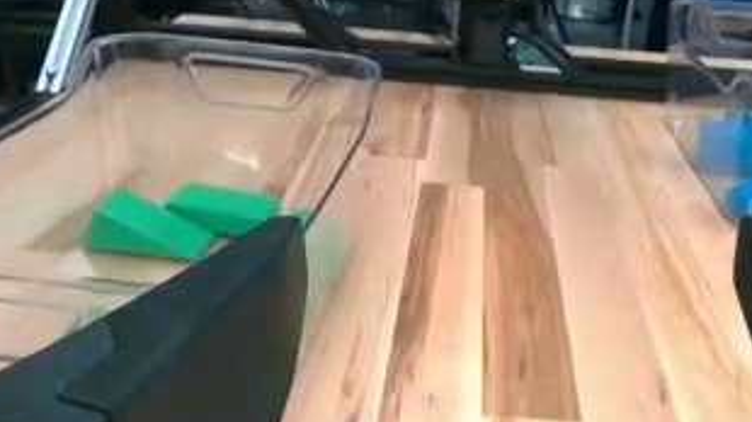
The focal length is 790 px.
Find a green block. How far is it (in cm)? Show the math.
Location: (137, 229)
Edges: (93, 218), (211, 233)
Span in the image = √((211 − 93)² + (233 − 218)²) = 119 px
True span ≈ 6.3 cm
Depth = focal length × true span / span in the image = 790 × 6.3 / 119 = 41.8 cm
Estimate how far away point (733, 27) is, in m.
0.71
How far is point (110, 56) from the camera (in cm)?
75.2
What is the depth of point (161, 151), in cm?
57.6
